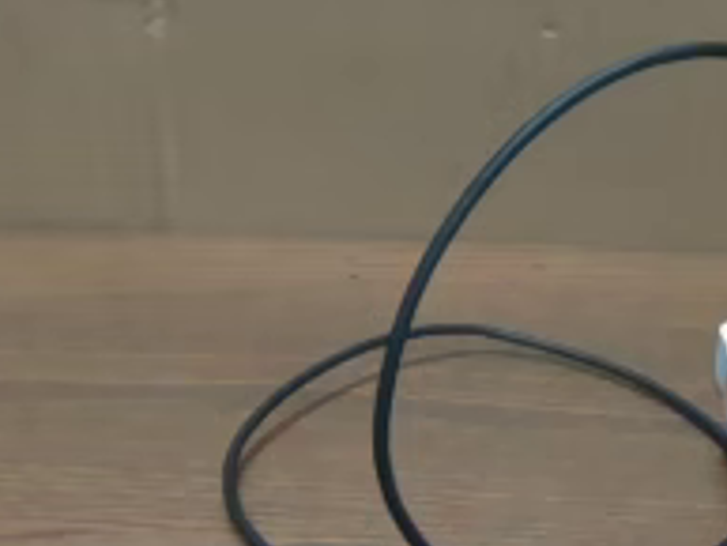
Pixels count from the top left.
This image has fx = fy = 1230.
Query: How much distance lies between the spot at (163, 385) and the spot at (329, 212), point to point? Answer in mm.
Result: 168 mm.
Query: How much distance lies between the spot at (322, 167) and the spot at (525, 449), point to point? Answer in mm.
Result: 224 mm.
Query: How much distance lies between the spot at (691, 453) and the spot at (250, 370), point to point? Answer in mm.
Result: 182 mm.
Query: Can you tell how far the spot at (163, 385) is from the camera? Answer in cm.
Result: 50.2 cm.
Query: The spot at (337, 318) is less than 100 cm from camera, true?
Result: Yes.
